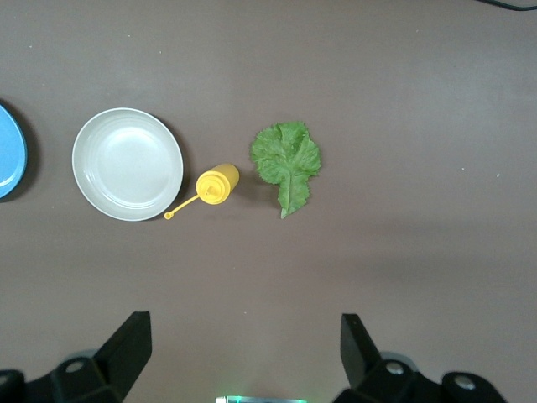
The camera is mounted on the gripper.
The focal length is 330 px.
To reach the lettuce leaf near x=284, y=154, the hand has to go right.
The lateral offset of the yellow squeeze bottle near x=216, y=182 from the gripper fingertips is 5.9 cm to the left.
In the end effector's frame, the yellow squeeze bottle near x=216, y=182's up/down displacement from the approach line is 5.5 cm up.
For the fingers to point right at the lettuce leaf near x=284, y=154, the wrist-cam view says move up.
